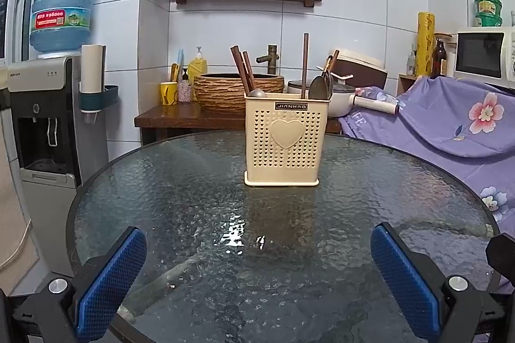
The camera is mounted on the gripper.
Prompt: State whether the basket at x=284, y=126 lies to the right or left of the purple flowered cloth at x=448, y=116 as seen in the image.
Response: left

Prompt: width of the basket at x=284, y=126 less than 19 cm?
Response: yep

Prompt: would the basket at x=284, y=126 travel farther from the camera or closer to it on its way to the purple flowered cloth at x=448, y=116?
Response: farther

